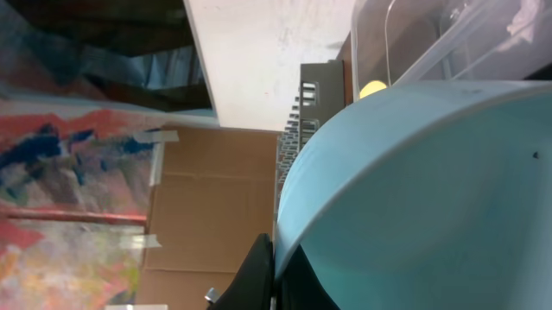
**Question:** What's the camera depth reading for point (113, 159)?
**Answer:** 1198 millimetres

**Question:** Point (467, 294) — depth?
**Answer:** 120 millimetres

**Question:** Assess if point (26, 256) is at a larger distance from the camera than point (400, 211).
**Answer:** yes

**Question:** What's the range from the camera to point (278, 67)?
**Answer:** 782 millimetres

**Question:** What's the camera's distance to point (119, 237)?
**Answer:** 1132 millimetres

